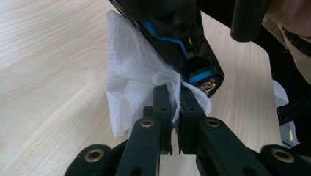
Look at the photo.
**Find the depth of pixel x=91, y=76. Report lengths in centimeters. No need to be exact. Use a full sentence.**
The distance from the camera to pixel x=91, y=76 is 16 cm.

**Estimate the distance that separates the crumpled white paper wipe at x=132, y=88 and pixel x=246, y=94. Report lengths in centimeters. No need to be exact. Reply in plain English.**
Straight-line distance, the crumpled white paper wipe at x=132, y=88 to pixel x=246, y=94: 20 cm.

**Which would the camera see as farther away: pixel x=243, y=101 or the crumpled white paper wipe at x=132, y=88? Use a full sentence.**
Between pixel x=243, y=101 and the crumpled white paper wipe at x=132, y=88, the greater distance from the camera belongs to pixel x=243, y=101.

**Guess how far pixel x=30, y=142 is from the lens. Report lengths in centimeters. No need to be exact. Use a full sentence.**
Pixel x=30, y=142 sits 11 cm from the camera.

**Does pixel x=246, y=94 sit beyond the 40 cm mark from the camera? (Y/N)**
N

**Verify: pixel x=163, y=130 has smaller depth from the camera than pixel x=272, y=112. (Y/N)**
Y

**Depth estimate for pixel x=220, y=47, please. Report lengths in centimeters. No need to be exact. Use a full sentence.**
The camera is separated from pixel x=220, y=47 by 29 cm.

